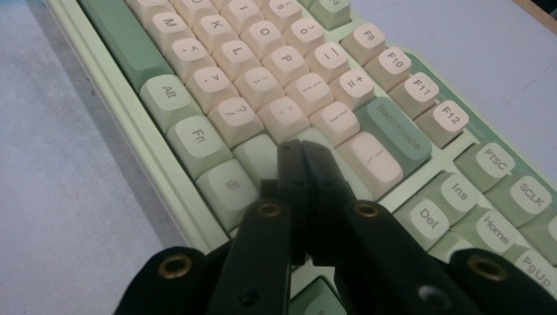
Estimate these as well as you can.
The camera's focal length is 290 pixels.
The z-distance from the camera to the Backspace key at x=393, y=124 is 0.13 m.
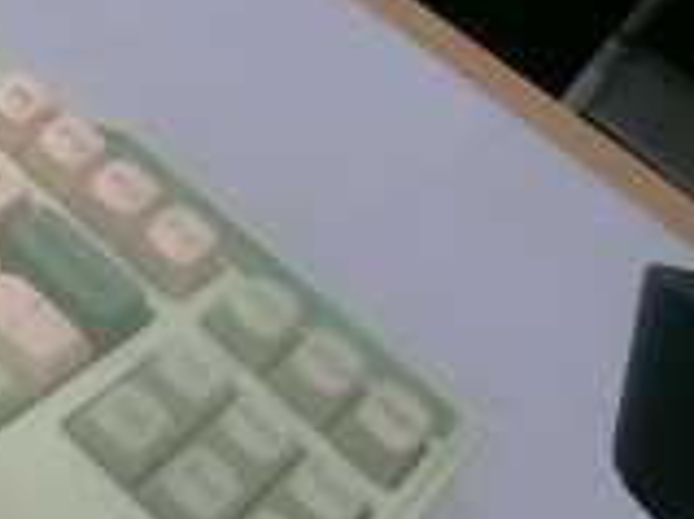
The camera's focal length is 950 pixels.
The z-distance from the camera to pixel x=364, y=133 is 0.38 m.
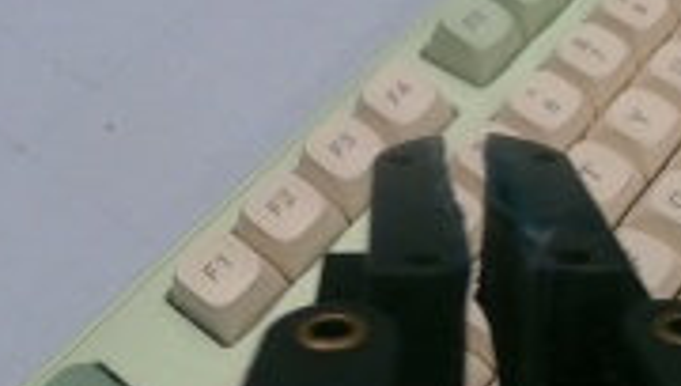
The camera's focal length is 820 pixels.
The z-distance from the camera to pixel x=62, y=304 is 0.22 m.
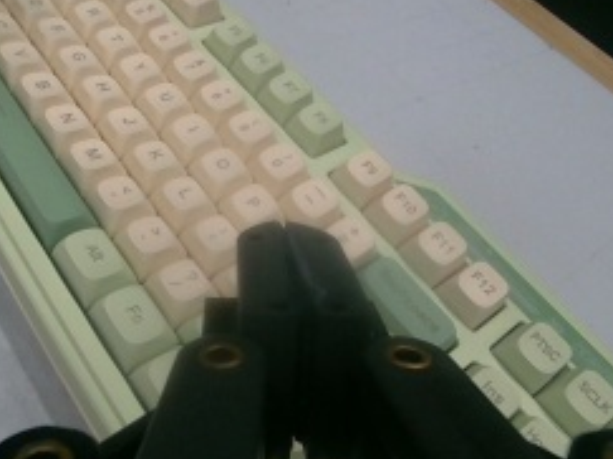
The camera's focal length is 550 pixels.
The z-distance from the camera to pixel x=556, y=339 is 0.18 m.
